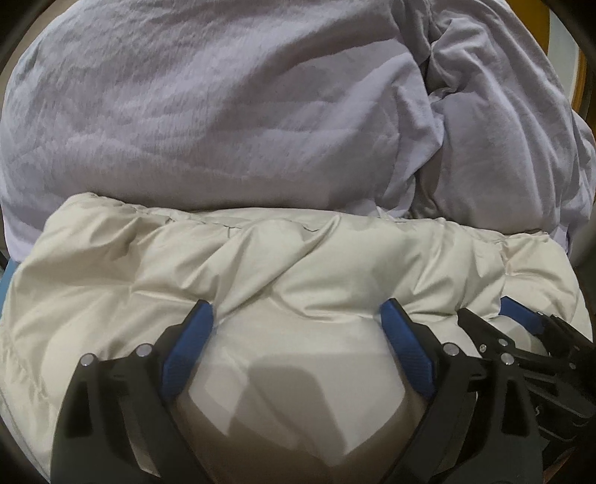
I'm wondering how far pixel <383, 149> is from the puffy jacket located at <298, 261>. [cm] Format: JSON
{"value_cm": 12.8}
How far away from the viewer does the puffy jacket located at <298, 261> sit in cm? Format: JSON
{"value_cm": 10.6}
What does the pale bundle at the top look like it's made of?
It looks like soft woven fabric.
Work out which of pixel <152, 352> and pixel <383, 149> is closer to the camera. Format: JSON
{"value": "pixel <152, 352>"}
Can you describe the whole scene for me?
A shiny, padded cream item fills the lower part of the view, and a wrinkled pale lavender-grey cloth bulges up behind it. Black mechanical fingers with blue pads reach in from the bottom, and another dark gripper is at the right. A shadow falls across the front of the cream item.
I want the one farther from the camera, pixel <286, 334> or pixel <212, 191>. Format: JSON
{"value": "pixel <212, 191>"}
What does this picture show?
A robot's dark grippers with blue pads are pressed against a puffy cream-colored item, with a pale lavender-grey cloth bundle behind it.
